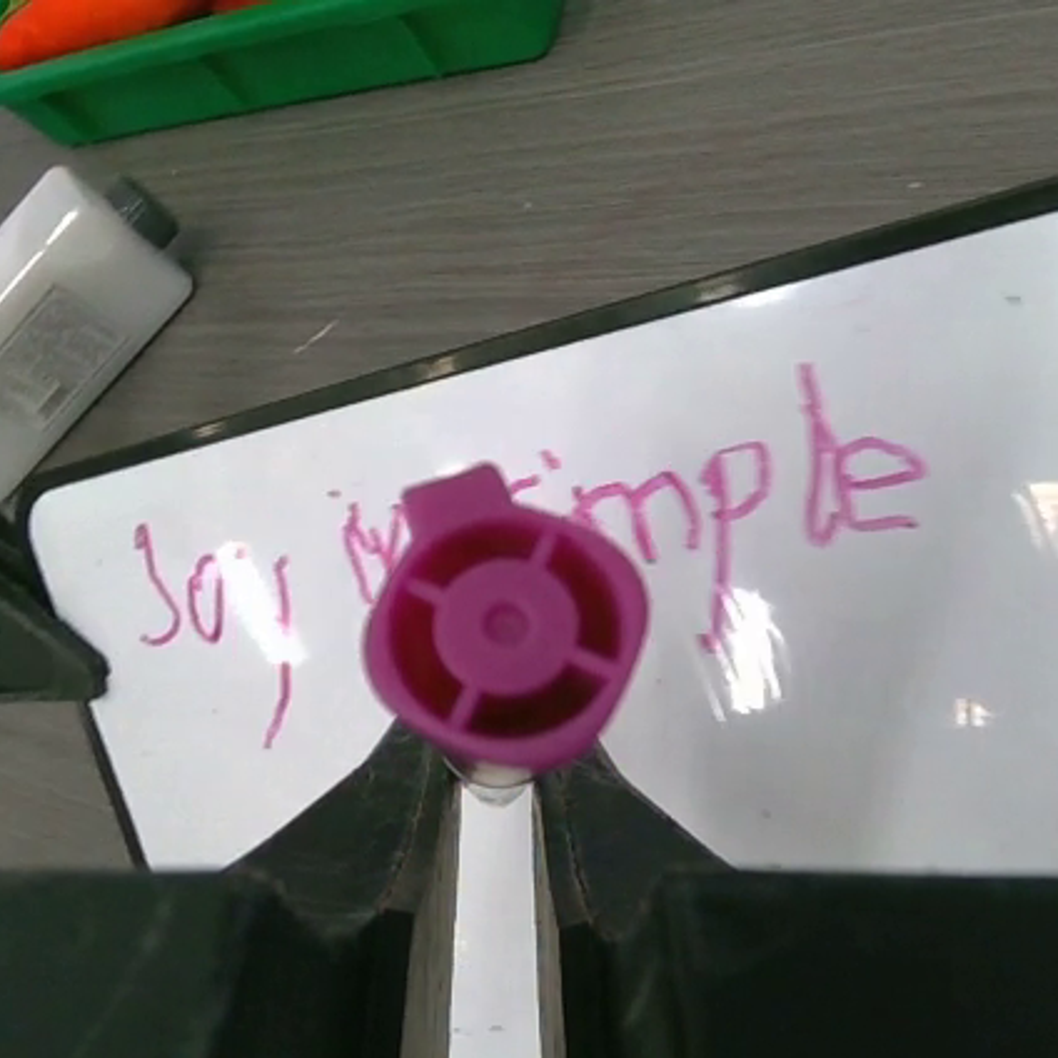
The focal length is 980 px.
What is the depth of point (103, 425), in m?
0.498
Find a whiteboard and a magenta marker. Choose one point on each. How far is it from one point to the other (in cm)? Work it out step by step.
Whiteboard: pixel (902, 475), depth ≈ 18.5 cm
Magenta marker: pixel (507, 617), depth ≈ 5.7 cm
Gap in the image plane ≈ 7.8 cm
Depth gap = 18.5 − 5.7 = 12.8 cm
Total distance = √(gap in the image plane² + depth gap²) = √(7.8² + 12.8²) = 15.0 cm
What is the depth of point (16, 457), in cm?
49.9
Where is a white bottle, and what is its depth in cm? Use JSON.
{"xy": [71, 285], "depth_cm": 45.3}
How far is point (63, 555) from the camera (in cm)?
28.6
